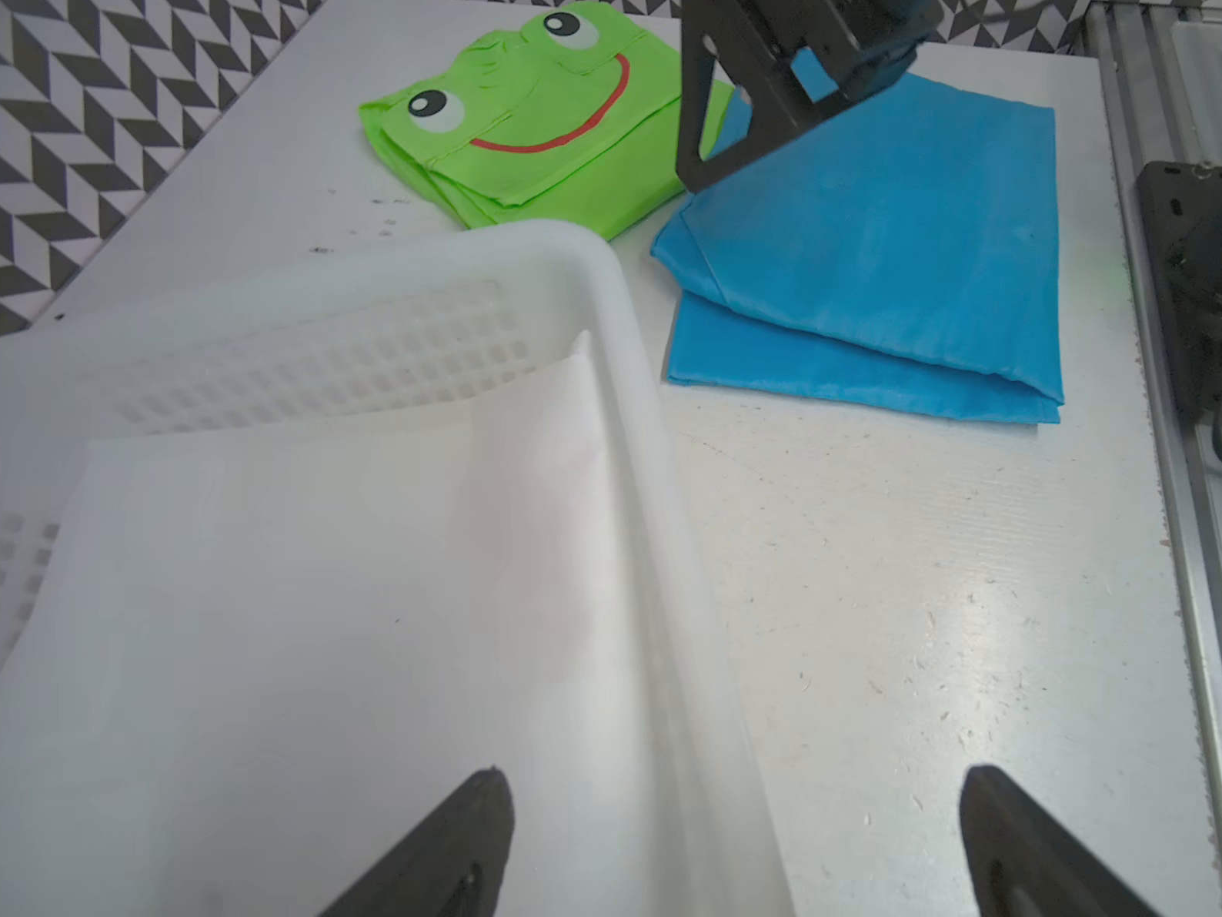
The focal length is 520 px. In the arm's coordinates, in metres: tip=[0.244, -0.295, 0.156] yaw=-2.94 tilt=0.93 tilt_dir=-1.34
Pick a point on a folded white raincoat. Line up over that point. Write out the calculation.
Folded white raincoat: pixel (287, 594)
Spot straight below the gripper: (701, 751)
Error right in the image ≈ -0.200 m
Error up in the image ≈ 0.065 m
Image right, in the arm's axes = (cos(yaw), sin(yaw)) = (cos(-2.94), sin(-2.94)) = (-0.980, -0.200)
Image up, in the arm's axes = (-sin(yaw), cos(yaw)) = (0.200, -0.980)
Move = error right × image right + error up × image up = -0.200 × (-0.980, -0.200) + 0.065 × (0.200, -0.980) = (0.209, -0.024) m
Target = tip + move = (0.244, -0.295) + (0.209, -0.024) = (0.453, -0.319) m
Distance to move = √(0.209² + (-0.024)²) = 0.210 m
Lined up before the move (within 0.02 m)? 0.210 ≥ 0.02, so no
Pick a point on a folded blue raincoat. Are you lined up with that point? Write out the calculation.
Folded blue raincoat: pixel (886, 257)
Spot straight below the gripper: (701, 751)
Error right in the image ≈ 0.119 m
Error up in the image ≈ 0.251 m
Image right, in the arm's axes = (cos(yaw), sin(yaw)) = (cos(-2.94), sin(-2.94)) = (-0.980, -0.200)
Image up, in the arm's axes = (-sin(yaw), cos(yaw)) = (0.200, -0.980)
Move = error right × image right + error up × image up = 0.119 × (-0.980, -0.200) + 0.251 × (0.200, -0.980) = (-0.066, -0.270) m
Target = tip + move = (0.244, -0.295) + (-0.066, -0.270) = (0.178, -0.565) m
Distance to move = √((-0.066)² + (-0.270)²) = 0.278 m
Lined up (within 0.02 m)? 0.278 ≥ 0.02, so no
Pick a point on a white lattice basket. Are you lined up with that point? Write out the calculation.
White lattice basket: pixel (535, 242)
Spot straight below the gripper: (701, 751)
Error right in the image ≈ -0.067 m
Error up in the image ≈ 0.188 m
Image right, in the arm's axes = (cos(yaw), sin(yaw)) = (cos(-2.94), sin(-2.94)) = (-0.980, -0.200)
Image up, in the arm's axes = (-sin(yaw), cos(yaw)) = (0.200, -0.980)
Move = error right × image right + error up × image up = -0.067 × (-0.980, -0.200) + 0.188 × (0.200, -0.980) = (0.103, -0.171) m
Target = tip + move = (0.244, -0.295) + (0.103, -0.171) = (0.347, -0.466) m
Distance to move = √(0.103² + (-0.171)²) = 0.200 m
Lined up (within 0.02 m)? 0.200 ≥ 0.02, so no
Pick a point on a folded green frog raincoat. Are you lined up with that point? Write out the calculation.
Folded green frog raincoat: pixel (535, 154)
Spot straight below the gripper: (701, 751)
Error right in the image ≈ -0.107 m
Error up in the image ≈ 0.346 m
Image right, in the arm's axes = (cos(yaw), sin(yaw)) = (cos(-2.94), sin(-2.94)) = (-0.980, -0.200)
Image up, in the arm's axes = (-sin(yaw), cos(yaw)) = (0.200, -0.980)
Move = error right × image right + error up × image up = -0.107 × (-0.980, -0.200) + 0.346 × (0.200, -0.980) = (0.174, -0.318) m
Target = tip + move = (0.244, -0.295) + (0.174, -0.318) = (0.418, -0.613) m
Distance to move = √(0.174² + (-0.318)²) = 0.362 m
Lined up (within 0.02 m)? 0.362 ≥ 0.02, so no
